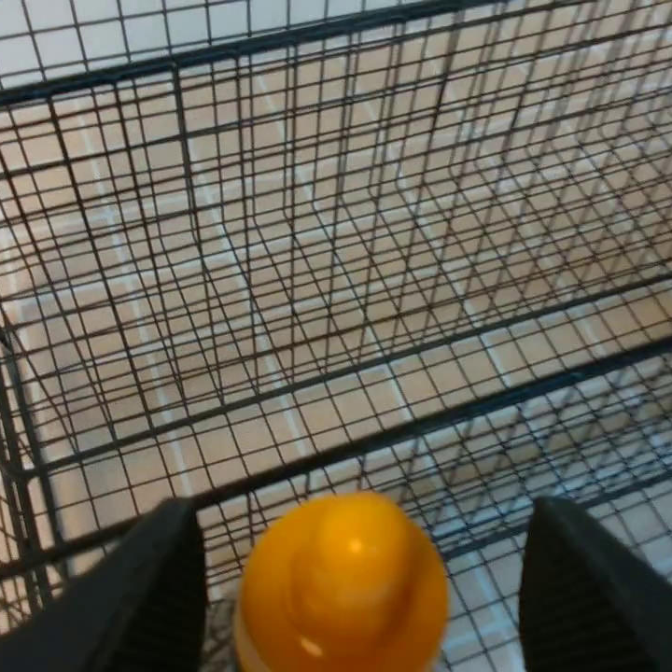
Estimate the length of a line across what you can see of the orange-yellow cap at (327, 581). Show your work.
Physical size: about 2.9 cm
Endpoints: (241, 581), (446, 581)
Size in pixels = 446 - 241 = 205 px
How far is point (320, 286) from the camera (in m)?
0.387
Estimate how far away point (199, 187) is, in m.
0.410
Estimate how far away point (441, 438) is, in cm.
35.2
